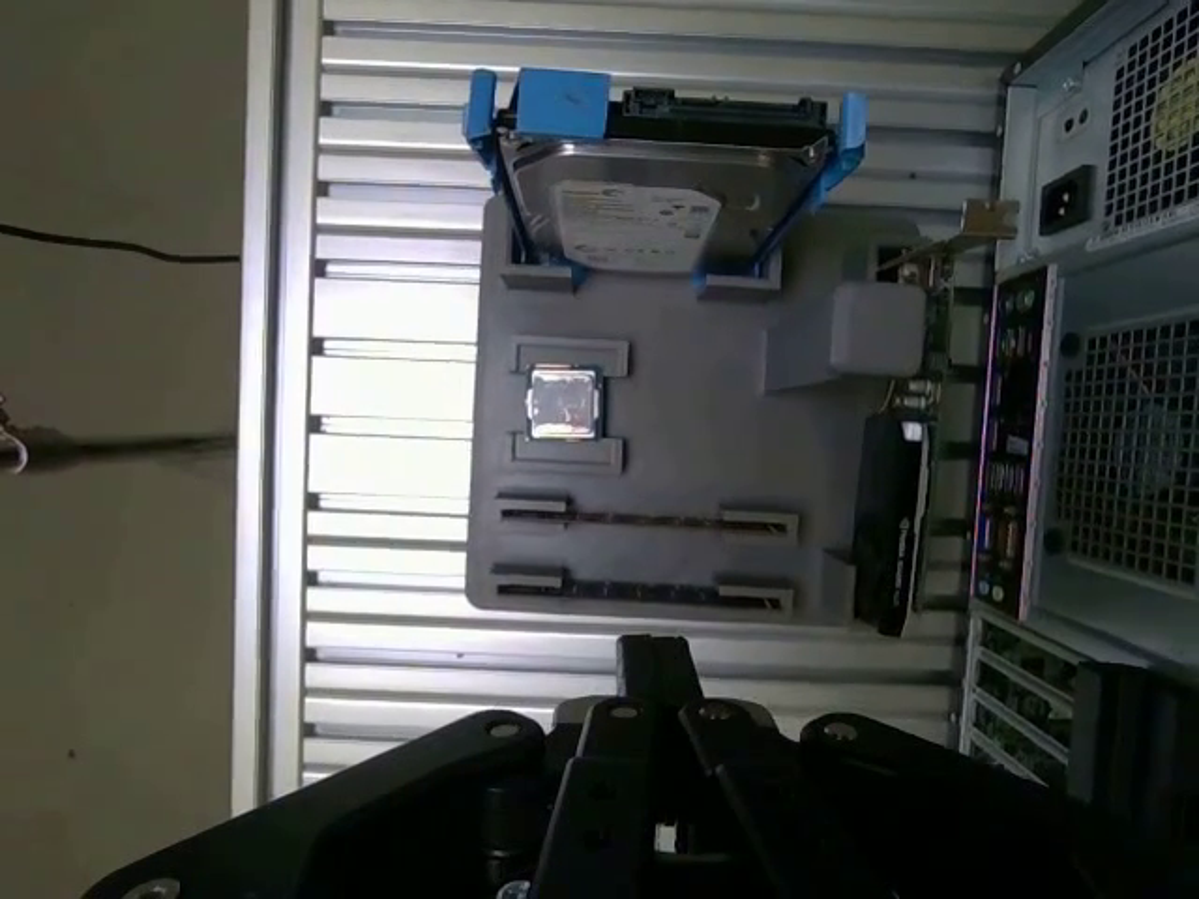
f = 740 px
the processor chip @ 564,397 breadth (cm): 3.6
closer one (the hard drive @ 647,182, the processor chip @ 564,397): hard drive
